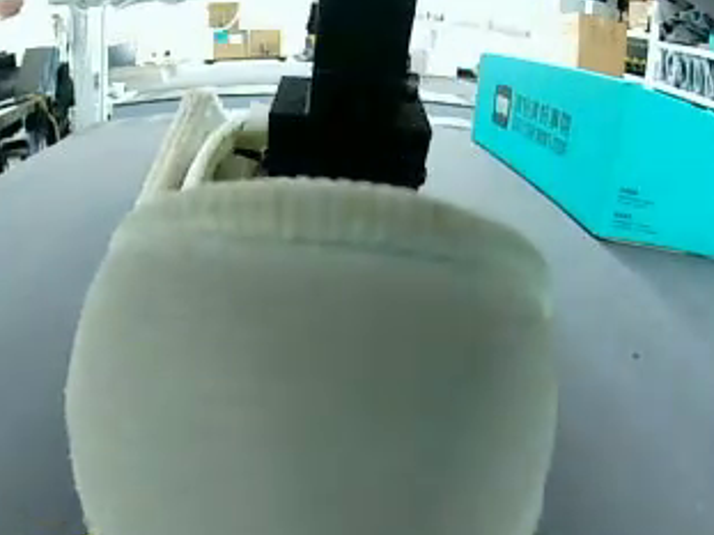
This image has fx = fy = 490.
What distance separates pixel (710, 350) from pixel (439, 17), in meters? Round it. approximately 4.11 m
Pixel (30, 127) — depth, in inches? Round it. approximately 75 in
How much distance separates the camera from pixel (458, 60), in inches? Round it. approximately 154 in
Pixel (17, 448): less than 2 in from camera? no
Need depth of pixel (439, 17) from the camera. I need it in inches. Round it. approximately 145 in
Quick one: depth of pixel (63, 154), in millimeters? approximately 589 mm
